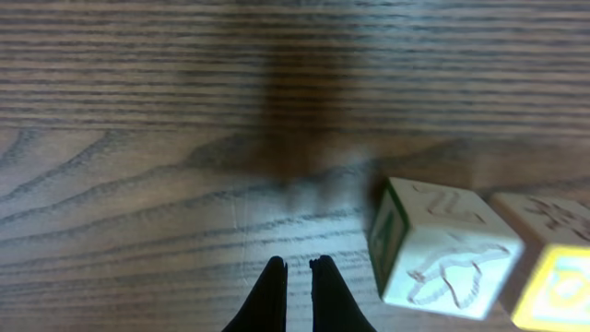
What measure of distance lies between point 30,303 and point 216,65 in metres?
0.151

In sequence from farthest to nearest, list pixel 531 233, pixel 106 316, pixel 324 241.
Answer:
pixel 106 316 → pixel 324 241 → pixel 531 233

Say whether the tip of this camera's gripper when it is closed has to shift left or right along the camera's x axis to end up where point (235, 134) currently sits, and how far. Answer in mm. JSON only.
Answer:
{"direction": "left", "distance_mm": 20}

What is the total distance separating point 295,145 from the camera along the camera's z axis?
0.103 metres

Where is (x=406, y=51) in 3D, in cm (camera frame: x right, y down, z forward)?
(3.3, -3.5, 9.0)

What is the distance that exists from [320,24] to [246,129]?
0.133 feet

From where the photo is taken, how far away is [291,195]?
111mm

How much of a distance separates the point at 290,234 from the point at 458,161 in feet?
0.216

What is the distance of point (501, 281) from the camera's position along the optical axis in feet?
0.269

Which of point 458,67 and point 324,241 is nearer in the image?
point 458,67

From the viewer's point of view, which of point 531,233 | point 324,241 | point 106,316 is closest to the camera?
point 531,233

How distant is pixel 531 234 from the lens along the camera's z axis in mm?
83

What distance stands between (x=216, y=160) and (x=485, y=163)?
9.3cm

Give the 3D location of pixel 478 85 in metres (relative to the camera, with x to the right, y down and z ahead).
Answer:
(0.056, -0.025, 0.091)

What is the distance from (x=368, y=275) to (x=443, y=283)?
4.1cm

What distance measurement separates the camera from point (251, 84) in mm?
97

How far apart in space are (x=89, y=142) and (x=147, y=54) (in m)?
0.041

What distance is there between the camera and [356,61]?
0.092m

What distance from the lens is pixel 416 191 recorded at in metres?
0.098

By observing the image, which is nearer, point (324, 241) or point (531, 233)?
point (531, 233)

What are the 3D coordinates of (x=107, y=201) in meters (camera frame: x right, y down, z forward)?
(-0.075, 0.014, 0.118)

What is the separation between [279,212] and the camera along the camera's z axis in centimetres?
11.4

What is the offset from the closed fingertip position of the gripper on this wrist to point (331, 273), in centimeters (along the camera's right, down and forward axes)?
(1.0, -0.5, -1.5)

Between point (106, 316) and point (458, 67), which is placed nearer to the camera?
point (458, 67)

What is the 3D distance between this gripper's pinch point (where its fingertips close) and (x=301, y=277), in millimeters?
32

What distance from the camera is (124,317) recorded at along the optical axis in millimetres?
143

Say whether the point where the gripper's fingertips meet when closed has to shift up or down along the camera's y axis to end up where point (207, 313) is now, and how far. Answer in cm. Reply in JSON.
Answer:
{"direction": "down", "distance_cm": 3.4}
